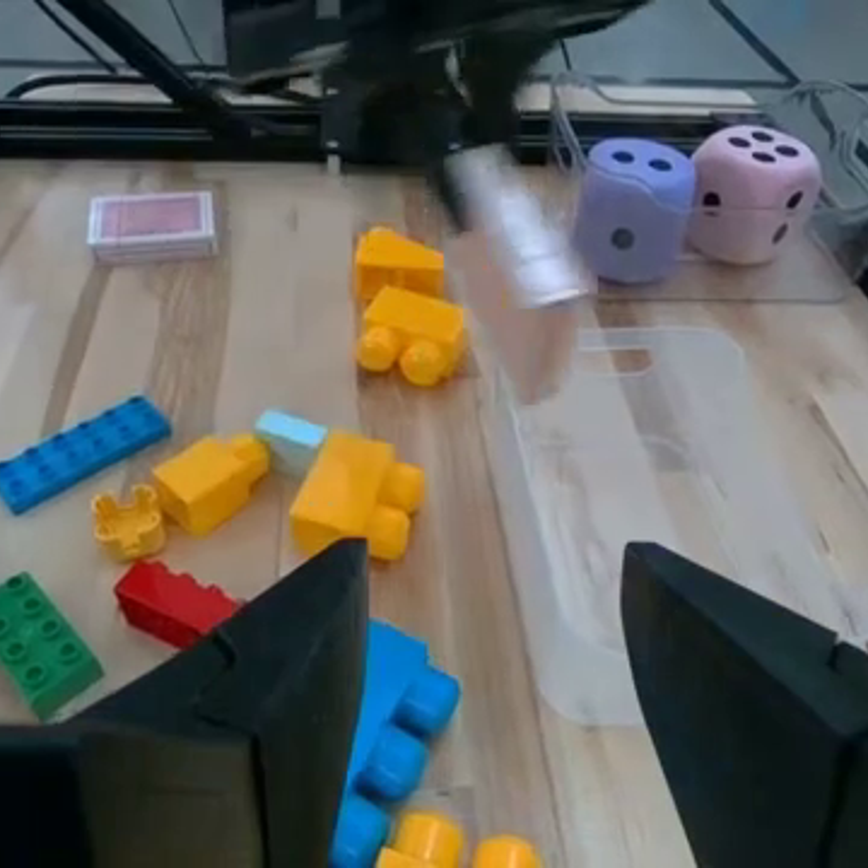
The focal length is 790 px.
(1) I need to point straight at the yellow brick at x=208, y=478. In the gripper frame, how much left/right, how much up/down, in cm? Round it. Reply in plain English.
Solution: The sideways and vertical offset from the gripper's axis to the yellow brick at x=208, y=478 is 12 cm to the left and 11 cm down.
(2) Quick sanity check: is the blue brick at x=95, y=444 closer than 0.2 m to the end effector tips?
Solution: no
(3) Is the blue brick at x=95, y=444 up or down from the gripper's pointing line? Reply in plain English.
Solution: For pointing at the blue brick at x=95, y=444, the required vertical shift in the end effector's frame is down.
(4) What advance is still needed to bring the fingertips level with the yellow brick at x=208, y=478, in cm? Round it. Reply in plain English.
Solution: Measured along the approach axis, the fingertips are short of the yellow brick at x=208, y=478 by 28 cm.
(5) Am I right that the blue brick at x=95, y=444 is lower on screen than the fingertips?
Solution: No.
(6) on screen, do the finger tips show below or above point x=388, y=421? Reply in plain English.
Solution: In the image, the finger tips are below point x=388, y=421.
